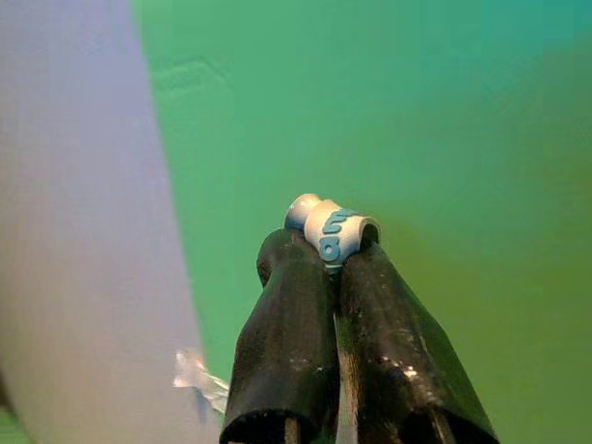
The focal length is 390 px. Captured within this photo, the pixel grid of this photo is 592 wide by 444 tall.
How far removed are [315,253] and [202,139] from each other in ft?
0.369

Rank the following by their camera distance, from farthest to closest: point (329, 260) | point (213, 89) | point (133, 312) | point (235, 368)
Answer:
point (133, 312) → point (213, 89) → point (329, 260) → point (235, 368)

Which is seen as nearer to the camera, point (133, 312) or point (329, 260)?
point (329, 260)

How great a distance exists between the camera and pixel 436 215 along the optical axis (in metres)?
0.102

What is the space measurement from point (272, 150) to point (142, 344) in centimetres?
22.4

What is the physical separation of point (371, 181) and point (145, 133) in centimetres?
15.4

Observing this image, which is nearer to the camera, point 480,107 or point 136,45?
point 480,107

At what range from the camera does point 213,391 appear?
9.45 inches

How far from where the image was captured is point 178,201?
0.210 metres

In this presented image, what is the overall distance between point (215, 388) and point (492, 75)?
0.222m

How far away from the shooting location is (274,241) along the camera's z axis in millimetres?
94

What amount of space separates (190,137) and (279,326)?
14.4cm

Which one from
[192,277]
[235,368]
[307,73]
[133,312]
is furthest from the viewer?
[133,312]

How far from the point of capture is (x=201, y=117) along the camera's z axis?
17.4 cm

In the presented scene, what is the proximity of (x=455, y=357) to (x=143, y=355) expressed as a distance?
290 mm

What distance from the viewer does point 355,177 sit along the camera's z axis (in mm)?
116

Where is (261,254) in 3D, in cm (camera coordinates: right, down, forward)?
(-0.8, 0.8, 9.5)

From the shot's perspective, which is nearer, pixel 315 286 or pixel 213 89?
pixel 315 286

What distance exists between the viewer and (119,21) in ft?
0.675

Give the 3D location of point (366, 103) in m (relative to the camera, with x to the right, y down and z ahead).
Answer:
(0.019, -0.033, 0.107)

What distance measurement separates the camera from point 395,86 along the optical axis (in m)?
0.101

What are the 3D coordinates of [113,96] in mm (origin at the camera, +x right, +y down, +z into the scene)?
(-109, -75, 232)

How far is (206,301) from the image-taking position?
220 millimetres
